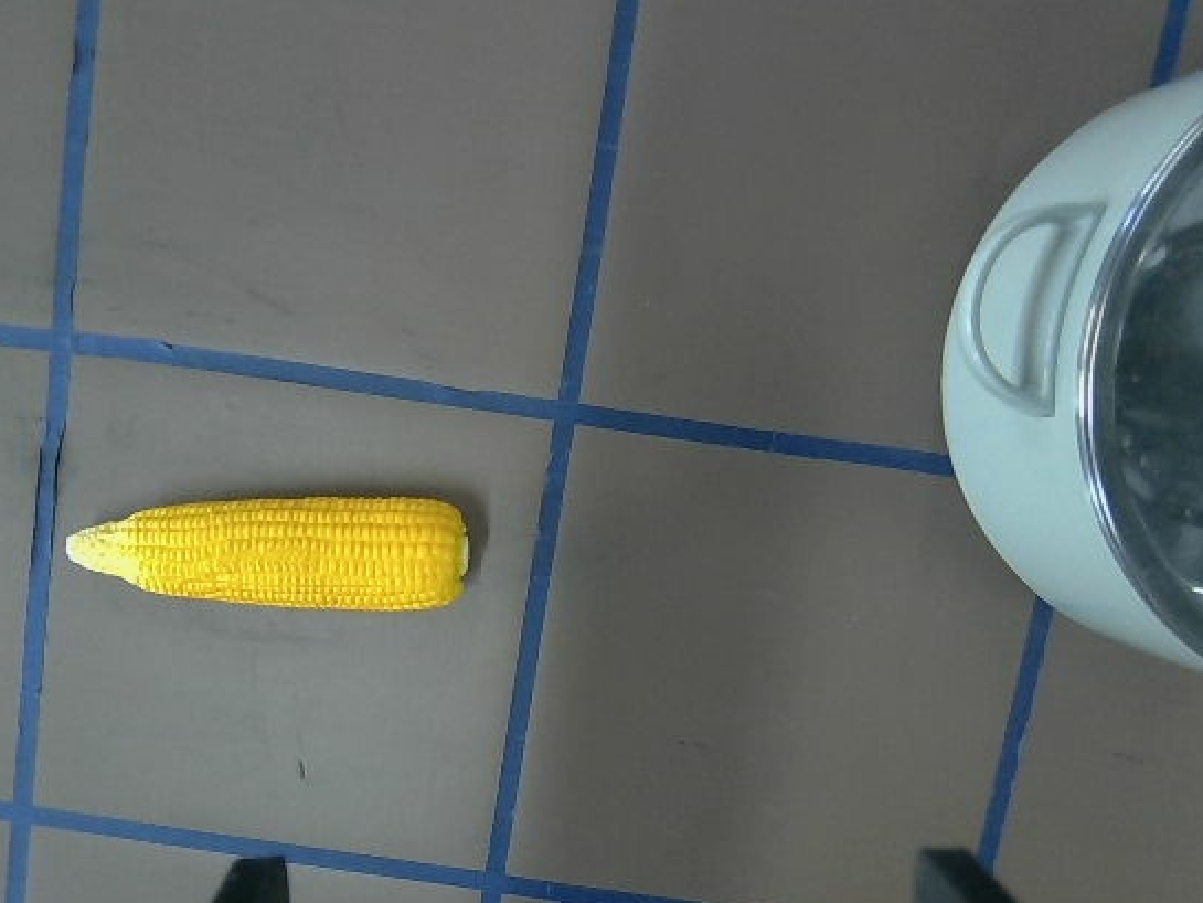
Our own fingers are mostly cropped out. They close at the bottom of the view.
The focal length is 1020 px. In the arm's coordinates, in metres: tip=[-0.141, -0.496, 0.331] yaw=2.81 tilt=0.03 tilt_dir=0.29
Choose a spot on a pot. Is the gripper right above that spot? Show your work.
Pot: at (1078, 349)
Going straight down, the gripper lands at: (558, 542)
Offset right in the image ≈ 0.173 m
Offset up in the image ≈ 0.086 m
Image right, in the arm's axes = (cos(yaw), sin(yaw)) = (cos(2.81), sin(2.81)) = (-0.946, 0.326)
Image up, in the arm's axes = (-sin(yaw), cos(yaw)) = (-0.326, -0.946)
Move = offset right × image right + offset up × image up = 0.173 × (-0.946, 0.326) + 0.086 × (-0.326, -0.946) = (-0.192, -0.025) m
Target = tip + move = (-0.141, -0.496) + (-0.192, -0.025) = (-0.333, -0.521) m
Length of the move = √((-0.192)² + (-0.025)²) = 0.194 m
Lined up (within 0.02 m)? 0.194 ≥ 0.02, so no
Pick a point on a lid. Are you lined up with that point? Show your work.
Lid: at (1142, 400)
Going straight down, the gripper lands at: (558, 542)
Offset right in the image ≈ 0.249 m
Offset up in the image ≈ 0.067 m
Image right, in the arm's axes = (cos(yaw), sin(yaw)) = (cos(2.81), sin(2.81)) = (-0.946, 0.326)
Image up, in the arm's axes = (-sin(yaw), cos(yaw)) = (-0.326, -0.946)
Move = offset right × image right + offset up × image up = 0.249 × (-0.946, 0.326) + 0.067 × (-0.326, -0.946) = (-0.257, 0.018) m
Target = tip + move = (-0.141, -0.496) + (-0.257, 0.018) = (-0.398, -0.478) m
Length of the move = √((-0.257)² + 0.018²) = 0.258 m
Lined up (within 0.02 m)? 0.258 ≥ 0.02, so no
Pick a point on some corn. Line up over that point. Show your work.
Corn: at (378, 555)
Going straight down, the gripper lands at: (558, 542)
Offset right in the image ≈ -0.079 m
Offset up in the image ≈ 0.002 m
Image right, in the arm's axes = (cos(yaw), sin(yaw)) = (cos(2.81), sin(2.81)) = (-0.946, 0.326)
Image up, in the arm's axes = (-sin(yaw), cos(yaw)) = (-0.326, -0.946)
Move = offset right × image right + offset up × image up = -0.079 × (-0.946, 0.326) + 0.002 × (-0.326, -0.946) = (0.074, -0.028) m
Target = tip + move = (-0.141, -0.496) + (0.074, -0.028) = (-0.067, -0.524) m
Length of the move = √(0.074² + (-0.028)²) = 0.079 m
Already lined up (within 0.02 m)? 0.079 ≥ 0.02, so no
